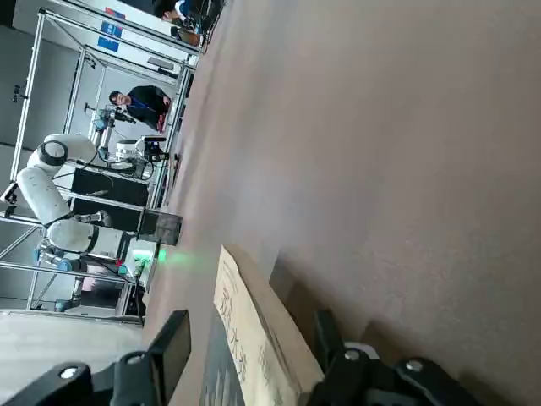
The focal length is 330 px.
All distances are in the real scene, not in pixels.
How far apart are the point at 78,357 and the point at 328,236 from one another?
2.068 m

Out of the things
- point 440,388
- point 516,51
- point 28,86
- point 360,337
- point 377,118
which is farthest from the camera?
point 28,86

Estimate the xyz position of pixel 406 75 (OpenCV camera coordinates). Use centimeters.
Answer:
(6.5, -6.3, 15.8)

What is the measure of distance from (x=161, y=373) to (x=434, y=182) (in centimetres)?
12.3

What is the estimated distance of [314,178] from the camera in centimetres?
22.1

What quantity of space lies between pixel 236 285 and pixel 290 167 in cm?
10.8

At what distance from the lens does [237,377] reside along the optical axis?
0.194 metres

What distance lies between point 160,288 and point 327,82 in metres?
0.874

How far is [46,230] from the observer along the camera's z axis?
1.204 m

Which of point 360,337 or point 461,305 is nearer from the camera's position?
point 461,305

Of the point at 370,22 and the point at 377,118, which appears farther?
the point at 370,22

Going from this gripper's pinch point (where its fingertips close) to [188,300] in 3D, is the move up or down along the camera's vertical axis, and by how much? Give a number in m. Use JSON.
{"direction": "down", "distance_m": 0.099}

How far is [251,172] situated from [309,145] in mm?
135

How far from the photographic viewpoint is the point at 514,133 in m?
0.103

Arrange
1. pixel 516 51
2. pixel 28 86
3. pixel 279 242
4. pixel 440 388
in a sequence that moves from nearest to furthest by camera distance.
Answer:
pixel 440 388
pixel 516 51
pixel 279 242
pixel 28 86

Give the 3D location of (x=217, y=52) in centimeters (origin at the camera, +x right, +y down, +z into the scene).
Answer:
(-17.2, -48.3, 103.8)

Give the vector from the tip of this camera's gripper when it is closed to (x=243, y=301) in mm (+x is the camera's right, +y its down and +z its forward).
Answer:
(-7, -1, 25)

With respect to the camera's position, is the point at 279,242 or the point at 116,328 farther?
the point at 116,328

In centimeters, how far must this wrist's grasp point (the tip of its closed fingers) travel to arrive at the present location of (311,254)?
6.2

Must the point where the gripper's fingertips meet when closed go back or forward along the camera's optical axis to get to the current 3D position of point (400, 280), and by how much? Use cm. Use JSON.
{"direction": "back", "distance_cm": 2.4}

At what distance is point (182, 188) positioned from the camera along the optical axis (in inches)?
40.92

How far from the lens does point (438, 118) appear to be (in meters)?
0.133

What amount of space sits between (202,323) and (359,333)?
1.000 feet

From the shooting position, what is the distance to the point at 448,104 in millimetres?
130

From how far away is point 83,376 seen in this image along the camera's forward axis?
0.102m

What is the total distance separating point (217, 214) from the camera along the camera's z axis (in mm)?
475

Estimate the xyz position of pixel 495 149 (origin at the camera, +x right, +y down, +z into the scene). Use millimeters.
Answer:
(74, -18, 107)
